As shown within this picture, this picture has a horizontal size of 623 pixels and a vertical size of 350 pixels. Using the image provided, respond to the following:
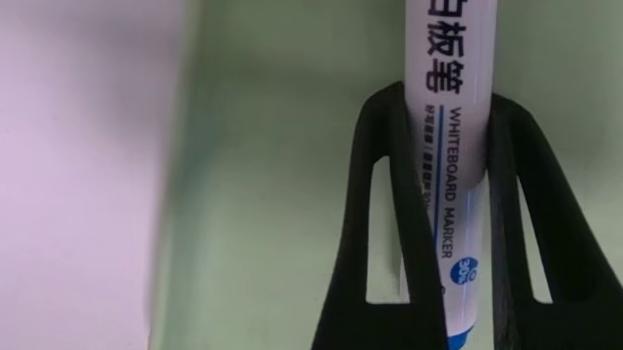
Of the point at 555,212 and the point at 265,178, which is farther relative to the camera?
the point at 265,178

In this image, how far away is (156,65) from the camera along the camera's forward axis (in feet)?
0.440

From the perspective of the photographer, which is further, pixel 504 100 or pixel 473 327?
pixel 473 327

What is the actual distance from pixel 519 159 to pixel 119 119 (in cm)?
8.6

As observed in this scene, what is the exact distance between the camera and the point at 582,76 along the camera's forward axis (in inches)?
4.52

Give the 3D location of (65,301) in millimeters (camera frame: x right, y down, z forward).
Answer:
(-59, 31, 167)

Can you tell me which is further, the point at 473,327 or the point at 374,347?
the point at 473,327

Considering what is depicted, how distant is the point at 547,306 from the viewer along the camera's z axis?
0.099 metres

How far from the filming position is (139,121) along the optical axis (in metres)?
0.141

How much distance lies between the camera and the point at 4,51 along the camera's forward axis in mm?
139

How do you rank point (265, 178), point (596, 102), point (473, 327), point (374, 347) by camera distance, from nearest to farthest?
point (374, 347) < point (596, 102) < point (265, 178) < point (473, 327)

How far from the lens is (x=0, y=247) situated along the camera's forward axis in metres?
0.163

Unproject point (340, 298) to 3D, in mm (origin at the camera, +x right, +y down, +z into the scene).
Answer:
(5, 20, 104)

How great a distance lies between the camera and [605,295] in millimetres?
98

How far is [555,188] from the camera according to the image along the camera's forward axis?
0.120 m

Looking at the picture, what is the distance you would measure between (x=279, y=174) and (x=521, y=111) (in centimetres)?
5.2

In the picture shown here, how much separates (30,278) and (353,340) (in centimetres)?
10.1

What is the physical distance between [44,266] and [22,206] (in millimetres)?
16

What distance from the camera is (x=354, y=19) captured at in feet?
0.390

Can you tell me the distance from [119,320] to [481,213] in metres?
0.093

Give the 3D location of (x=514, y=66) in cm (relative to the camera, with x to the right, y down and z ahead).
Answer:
(3.9, -2.1, 11.7)

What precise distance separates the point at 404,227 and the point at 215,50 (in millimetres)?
51

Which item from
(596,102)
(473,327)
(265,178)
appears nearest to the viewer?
(596,102)
